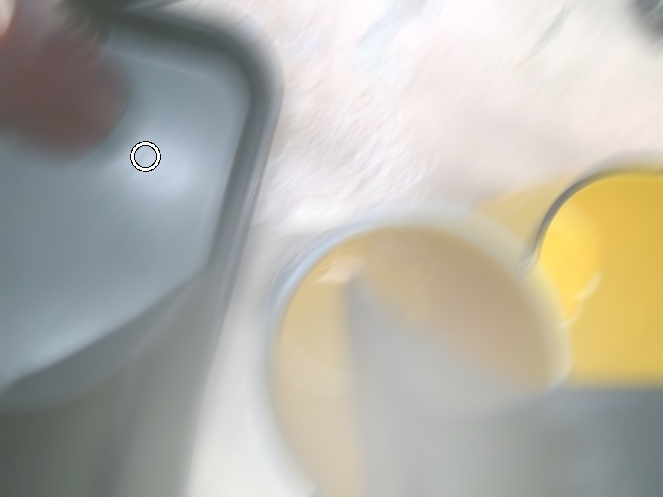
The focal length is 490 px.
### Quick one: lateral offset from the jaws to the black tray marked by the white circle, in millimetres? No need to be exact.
68 mm left.

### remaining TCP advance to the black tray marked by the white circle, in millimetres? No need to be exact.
97 mm.

